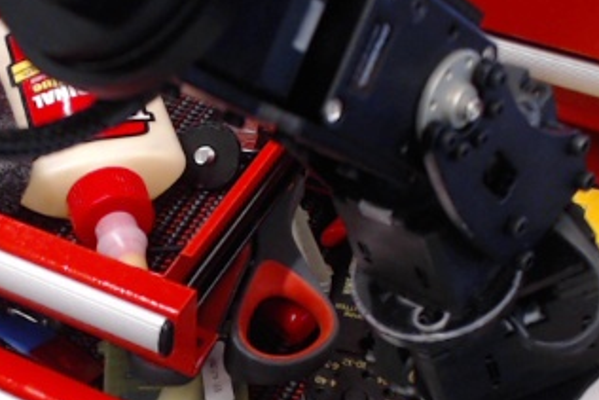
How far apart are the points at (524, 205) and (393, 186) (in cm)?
2.7
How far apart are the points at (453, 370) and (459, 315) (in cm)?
2.4
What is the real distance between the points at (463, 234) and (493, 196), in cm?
1.6
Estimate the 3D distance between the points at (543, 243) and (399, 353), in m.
0.087
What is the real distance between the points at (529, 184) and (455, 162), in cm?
3.3
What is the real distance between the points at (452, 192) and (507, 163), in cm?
2.3
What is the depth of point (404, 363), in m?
0.331
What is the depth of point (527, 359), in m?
0.278
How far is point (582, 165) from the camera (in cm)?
24.9
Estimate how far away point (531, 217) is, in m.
0.240
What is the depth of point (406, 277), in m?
0.254
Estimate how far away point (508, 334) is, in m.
0.269
